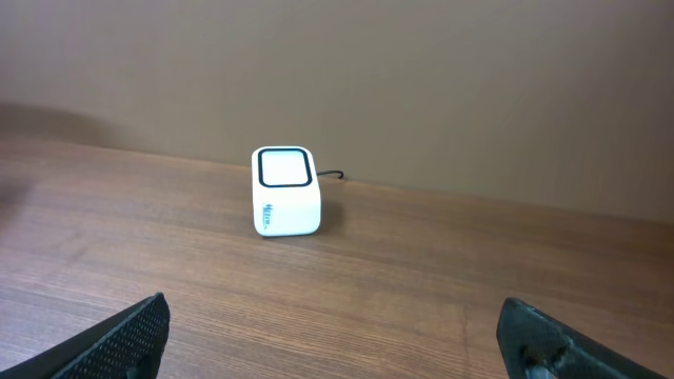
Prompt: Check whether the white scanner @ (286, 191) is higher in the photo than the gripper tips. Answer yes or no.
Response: Yes

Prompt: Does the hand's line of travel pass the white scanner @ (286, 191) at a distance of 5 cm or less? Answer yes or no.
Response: No

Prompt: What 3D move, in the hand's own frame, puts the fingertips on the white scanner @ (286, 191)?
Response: 6.4 cm to the left; 11.8 cm down; 33.4 cm forward

